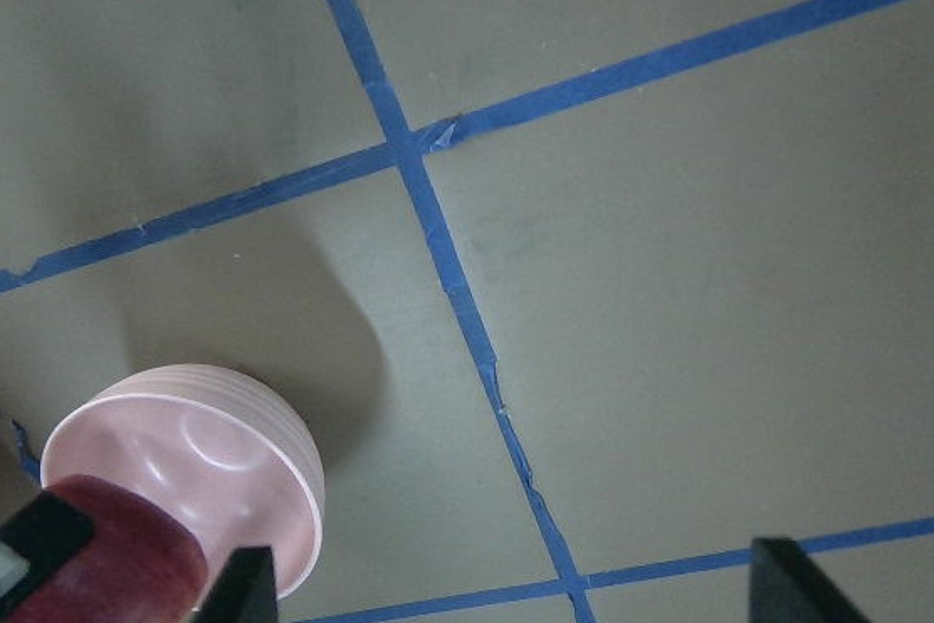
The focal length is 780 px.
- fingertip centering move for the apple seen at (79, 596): left: 13.1 cm; down: 5.2 cm
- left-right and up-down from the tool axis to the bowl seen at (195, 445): left: 13.5 cm; down: 4.3 cm
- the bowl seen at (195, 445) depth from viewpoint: 37.2 cm
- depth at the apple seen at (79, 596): 24.8 cm
